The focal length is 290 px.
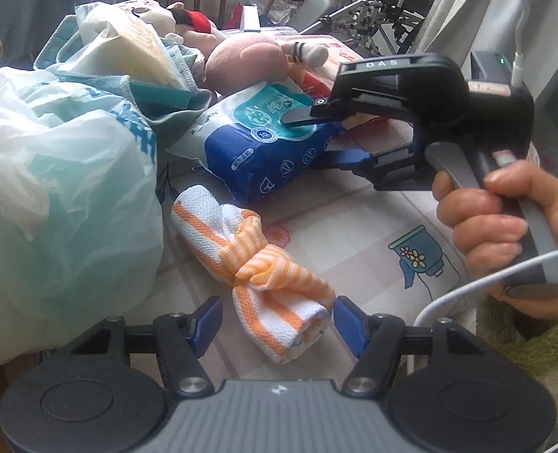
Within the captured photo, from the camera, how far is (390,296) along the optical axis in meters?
0.209

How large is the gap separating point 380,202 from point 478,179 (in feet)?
0.388

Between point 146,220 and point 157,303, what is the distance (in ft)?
0.266

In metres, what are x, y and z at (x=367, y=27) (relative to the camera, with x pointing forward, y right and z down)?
(0.827, 0.327, -0.737)

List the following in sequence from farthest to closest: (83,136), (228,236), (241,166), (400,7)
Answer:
(400,7) > (241,166) > (228,236) > (83,136)

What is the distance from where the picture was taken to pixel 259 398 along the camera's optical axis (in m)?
0.055

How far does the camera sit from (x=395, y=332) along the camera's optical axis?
8.3 centimetres

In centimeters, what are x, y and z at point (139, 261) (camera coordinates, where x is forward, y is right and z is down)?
(14.0, -7.5, 1.9)

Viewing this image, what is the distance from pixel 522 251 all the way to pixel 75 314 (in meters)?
0.251

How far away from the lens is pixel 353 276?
216 millimetres

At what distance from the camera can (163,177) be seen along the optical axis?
0.240 metres

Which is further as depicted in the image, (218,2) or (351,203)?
(218,2)

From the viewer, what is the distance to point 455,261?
9.30 inches

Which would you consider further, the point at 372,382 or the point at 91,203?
the point at 91,203

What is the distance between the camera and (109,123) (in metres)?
0.093

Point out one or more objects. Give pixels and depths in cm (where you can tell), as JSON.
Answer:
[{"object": "knotted orange-and-white striped cloth", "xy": [254, 269], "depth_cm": 14.6}, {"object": "bench", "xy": [356, 242], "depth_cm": 23.3}, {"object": "bulging translucent white-and-green plastic bag", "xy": [54, 189], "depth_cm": 8.6}, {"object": "blue flowerpot", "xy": [421, 257], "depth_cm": 23.2}, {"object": "blue-and-teal soft plastic tissue pack", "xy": [264, 143], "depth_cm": 20.1}, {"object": "green fleecy sleeve", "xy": [524, 334]}]

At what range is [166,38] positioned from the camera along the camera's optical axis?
228mm

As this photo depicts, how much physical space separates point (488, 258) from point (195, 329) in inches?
6.01
